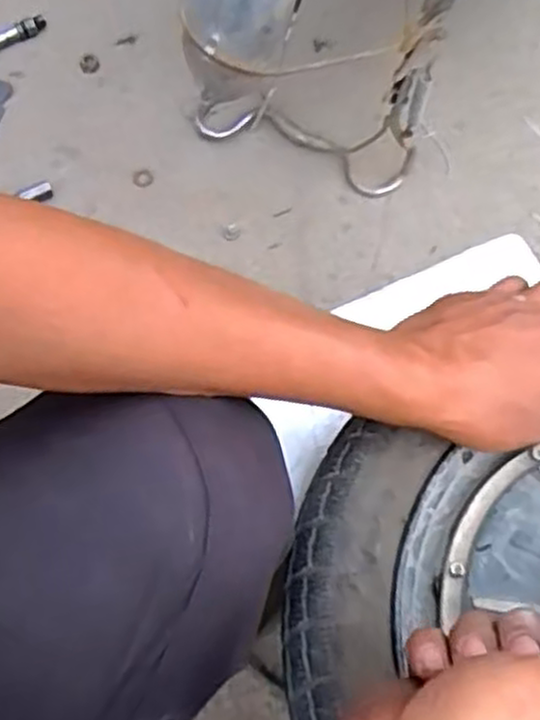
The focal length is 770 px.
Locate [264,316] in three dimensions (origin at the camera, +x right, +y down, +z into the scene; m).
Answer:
(-0.003, -0.020, 0.344)

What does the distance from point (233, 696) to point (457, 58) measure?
2.552ft

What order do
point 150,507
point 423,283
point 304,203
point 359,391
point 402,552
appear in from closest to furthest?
point 150,507 < point 359,391 < point 402,552 < point 423,283 < point 304,203

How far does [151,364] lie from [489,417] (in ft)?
0.594

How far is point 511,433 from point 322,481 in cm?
10.2

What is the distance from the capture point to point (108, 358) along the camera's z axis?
316 mm

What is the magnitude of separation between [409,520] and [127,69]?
731 millimetres

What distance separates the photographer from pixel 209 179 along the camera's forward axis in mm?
870

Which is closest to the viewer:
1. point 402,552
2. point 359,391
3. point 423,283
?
point 359,391

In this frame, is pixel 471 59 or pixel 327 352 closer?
pixel 327 352

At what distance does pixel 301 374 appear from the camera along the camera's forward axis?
1.174ft

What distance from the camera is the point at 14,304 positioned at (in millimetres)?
292

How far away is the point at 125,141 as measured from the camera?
876 millimetres

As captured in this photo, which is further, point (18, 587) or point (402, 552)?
point (402, 552)

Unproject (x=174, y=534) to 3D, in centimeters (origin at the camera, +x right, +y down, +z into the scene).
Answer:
(-4.1, 7.3, 33.2)

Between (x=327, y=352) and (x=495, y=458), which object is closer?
(x=327, y=352)

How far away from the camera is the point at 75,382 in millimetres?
330

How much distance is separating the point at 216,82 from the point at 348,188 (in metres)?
0.313

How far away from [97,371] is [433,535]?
0.212 meters

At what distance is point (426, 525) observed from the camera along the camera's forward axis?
0.428 metres

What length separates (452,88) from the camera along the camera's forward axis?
0.949 metres

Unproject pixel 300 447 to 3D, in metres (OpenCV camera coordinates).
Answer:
(0.018, 0.053, 0.482)

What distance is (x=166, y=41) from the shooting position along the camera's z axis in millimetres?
958
